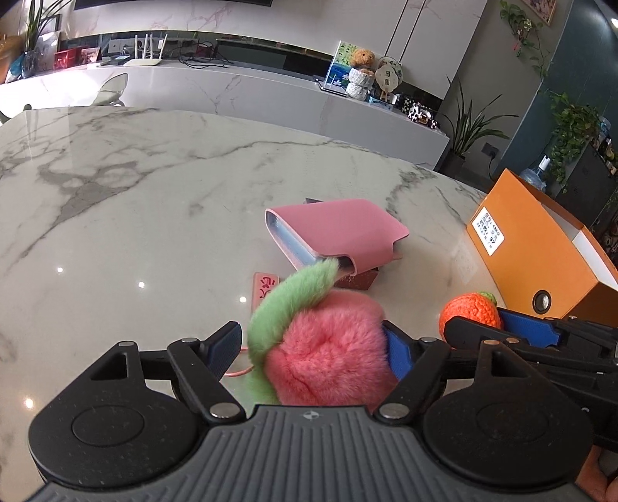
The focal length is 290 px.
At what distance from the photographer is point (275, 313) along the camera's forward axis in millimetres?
125

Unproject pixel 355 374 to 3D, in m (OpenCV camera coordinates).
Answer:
(0.019, 0.049, 0.113)

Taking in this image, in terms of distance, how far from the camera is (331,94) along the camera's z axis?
4.280ft

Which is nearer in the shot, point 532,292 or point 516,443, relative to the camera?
point 516,443

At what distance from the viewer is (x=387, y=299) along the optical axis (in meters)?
0.247

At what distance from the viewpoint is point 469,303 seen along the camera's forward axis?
0.520 feet

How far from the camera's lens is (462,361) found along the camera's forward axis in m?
0.086

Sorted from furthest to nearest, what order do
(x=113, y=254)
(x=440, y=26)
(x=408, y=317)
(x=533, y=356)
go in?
(x=440, y=26) → (x=408, y=317) → (x=113, y=254) → (x=533, y=356)

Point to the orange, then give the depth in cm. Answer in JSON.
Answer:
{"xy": [469, 308], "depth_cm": 15.7}

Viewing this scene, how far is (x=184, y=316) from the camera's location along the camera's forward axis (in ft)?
0.589

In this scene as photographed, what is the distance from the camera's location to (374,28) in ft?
4.034

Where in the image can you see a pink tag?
(264, 288)

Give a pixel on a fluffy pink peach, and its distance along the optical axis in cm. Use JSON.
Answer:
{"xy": [328, 358], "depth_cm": 11.4}

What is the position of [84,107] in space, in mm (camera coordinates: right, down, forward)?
(-433, -289, 367)

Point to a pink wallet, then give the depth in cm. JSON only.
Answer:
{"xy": [339, 227], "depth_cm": 21.9}

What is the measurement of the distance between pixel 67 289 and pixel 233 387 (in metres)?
0.145

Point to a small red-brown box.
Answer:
(355, 279)

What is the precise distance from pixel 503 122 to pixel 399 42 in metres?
1.066

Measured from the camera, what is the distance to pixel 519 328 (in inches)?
6.15

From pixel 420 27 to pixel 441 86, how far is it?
1.393ft

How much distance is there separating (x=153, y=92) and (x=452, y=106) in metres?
1.854

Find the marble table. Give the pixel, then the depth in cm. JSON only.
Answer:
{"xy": [116, 192], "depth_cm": 24.0}

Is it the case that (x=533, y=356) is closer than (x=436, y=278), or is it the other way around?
(x=533, y=356)
